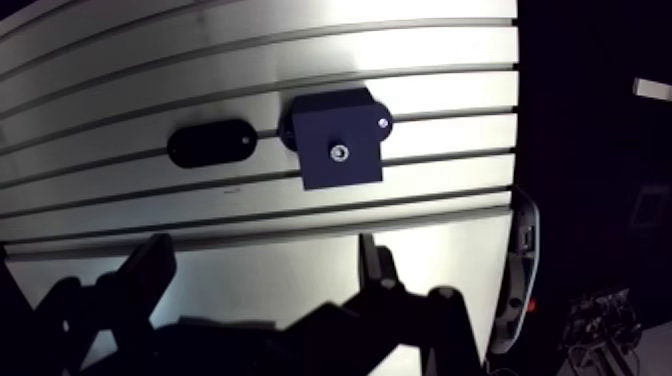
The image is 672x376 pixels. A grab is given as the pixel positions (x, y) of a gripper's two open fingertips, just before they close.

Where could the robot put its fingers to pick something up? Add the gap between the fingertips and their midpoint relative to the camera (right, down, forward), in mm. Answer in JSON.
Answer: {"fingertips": [[291, 144], [385, 134]], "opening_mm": 90, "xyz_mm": [6, -56, 359]}

